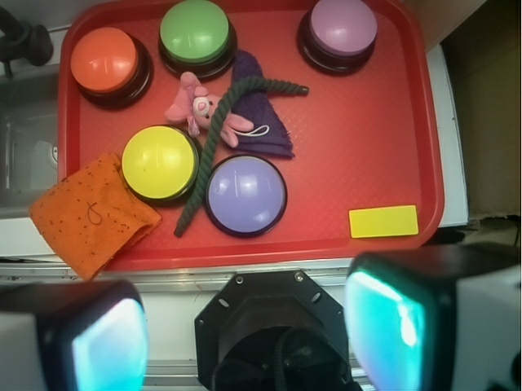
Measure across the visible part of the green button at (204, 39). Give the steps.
True size: about 8.0 cm
Edge pixels: (159, 39), (236, 39)
Apparent size = 236 - 159 = 77 px
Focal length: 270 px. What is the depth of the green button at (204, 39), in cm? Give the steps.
Distance = focal length * true size / apparent size = 270 * 8.0 / 77 = 28.1 cm
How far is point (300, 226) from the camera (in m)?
0.287
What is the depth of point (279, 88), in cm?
28.0
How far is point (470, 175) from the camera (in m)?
0.300
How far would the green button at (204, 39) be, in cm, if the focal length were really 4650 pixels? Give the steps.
Distance = focal length * true size / apparent size = 4650 * 8.0 / 77 = 483.1 cm
